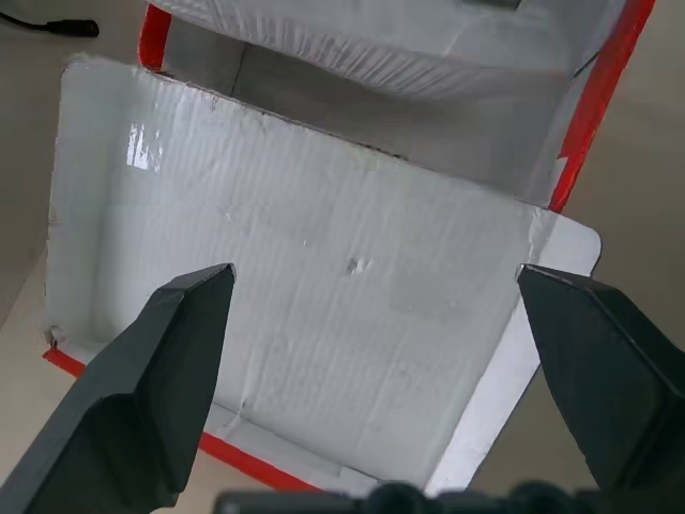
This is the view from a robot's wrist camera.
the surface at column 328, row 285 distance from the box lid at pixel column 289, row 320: 1 inch
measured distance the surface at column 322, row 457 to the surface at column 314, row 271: 4 inches
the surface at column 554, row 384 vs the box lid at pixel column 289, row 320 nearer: the surface at column 554, row 384
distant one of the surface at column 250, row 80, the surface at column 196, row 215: the surface at column 250, row 80
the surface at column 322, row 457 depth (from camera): 8 inches
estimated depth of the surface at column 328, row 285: 7 inches
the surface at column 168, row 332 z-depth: 3 inches
